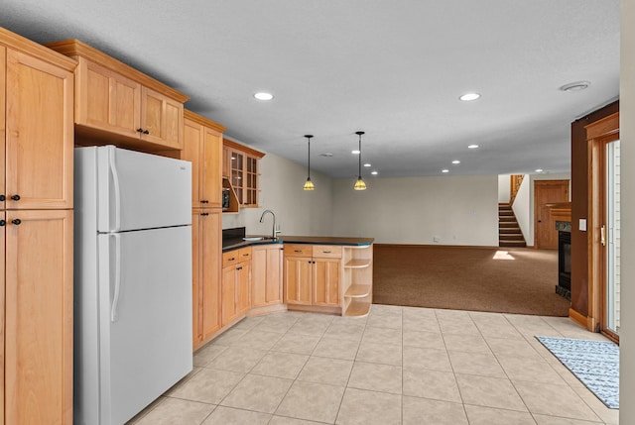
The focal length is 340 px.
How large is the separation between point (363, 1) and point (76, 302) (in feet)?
7.75

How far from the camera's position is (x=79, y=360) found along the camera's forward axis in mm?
2041

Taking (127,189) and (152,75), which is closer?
(127,189)

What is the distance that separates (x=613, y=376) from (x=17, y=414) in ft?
13.0

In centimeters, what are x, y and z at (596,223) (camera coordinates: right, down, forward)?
(298, 12, 362)

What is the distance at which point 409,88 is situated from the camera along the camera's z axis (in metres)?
2.98

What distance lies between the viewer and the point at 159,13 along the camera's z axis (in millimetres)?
1834

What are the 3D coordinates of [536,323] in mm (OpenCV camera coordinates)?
(2568, 1304, 3982)

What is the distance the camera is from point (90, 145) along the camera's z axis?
2557 millimetres

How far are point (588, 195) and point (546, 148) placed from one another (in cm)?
258

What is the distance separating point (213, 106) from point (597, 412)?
3.98 m

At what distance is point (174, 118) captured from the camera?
276cm

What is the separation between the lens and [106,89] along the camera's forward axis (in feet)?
7.06

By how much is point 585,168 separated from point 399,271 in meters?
3.88

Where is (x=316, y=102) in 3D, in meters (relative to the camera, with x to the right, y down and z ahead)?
(-0.01, -1.09, 3.37)

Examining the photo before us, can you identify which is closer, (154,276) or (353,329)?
(154,276)

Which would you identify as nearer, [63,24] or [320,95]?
[63,24]

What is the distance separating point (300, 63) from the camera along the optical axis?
97.4 inches

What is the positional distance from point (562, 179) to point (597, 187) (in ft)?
27.5

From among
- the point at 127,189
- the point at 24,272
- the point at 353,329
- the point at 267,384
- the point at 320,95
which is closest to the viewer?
the point at 24,272

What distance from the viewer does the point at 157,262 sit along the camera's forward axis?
237 cm

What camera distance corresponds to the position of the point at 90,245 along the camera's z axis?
79.6 inches

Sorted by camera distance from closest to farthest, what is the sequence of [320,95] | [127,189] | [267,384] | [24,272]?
[24,272] → [127,189] → [267,384] → [320,95]
